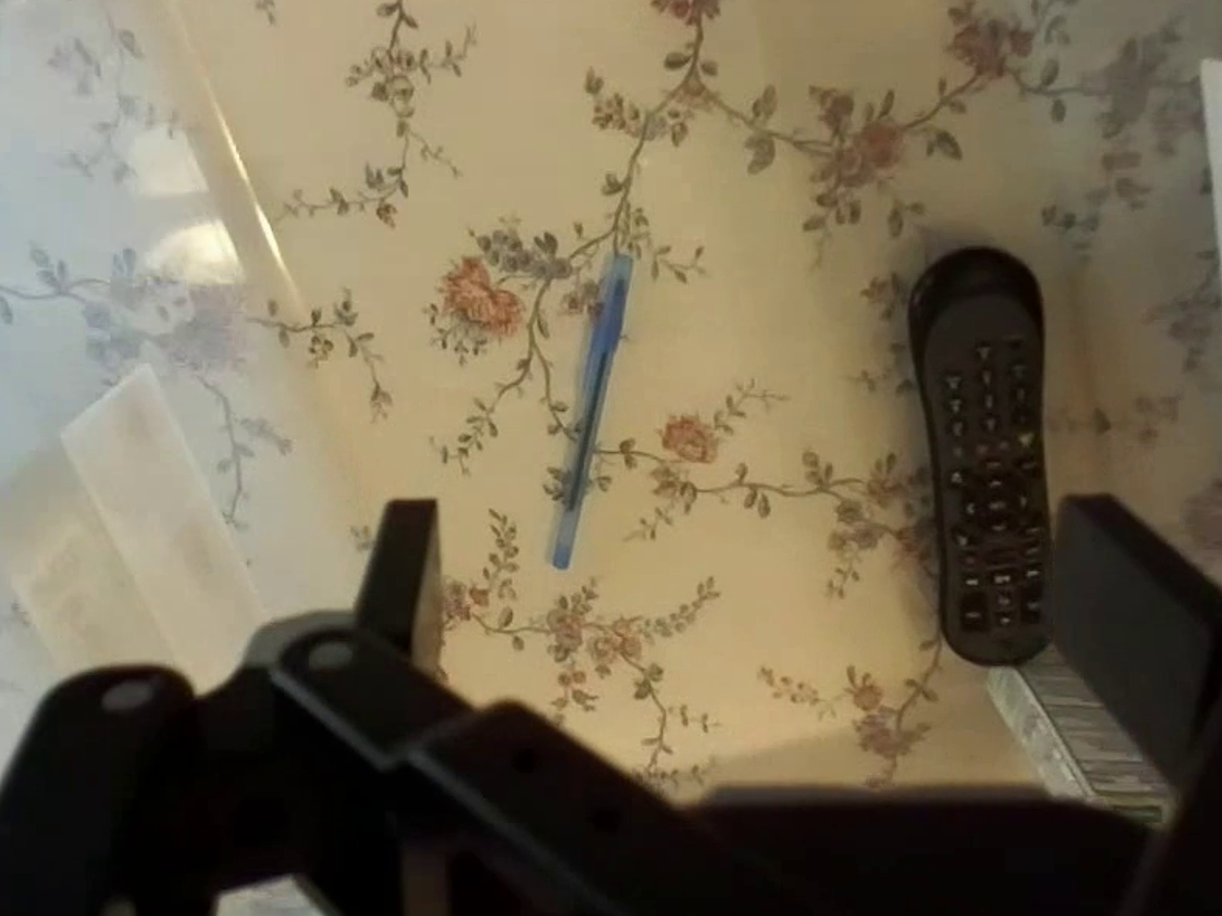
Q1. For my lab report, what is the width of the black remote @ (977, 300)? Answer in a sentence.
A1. The physical width of the black remote @ (977, 300) comes out to 46 millimetres.

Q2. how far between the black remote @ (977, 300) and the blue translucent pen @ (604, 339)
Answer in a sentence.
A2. The distance from the black remote @ (977, 300) to the blue translucent pen @ (604, 339) is 151 millimetres.

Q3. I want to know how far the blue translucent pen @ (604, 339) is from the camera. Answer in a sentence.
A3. Looking through the camera, the blue translucent pen @ (604, 339) is about 490 millimetres away.

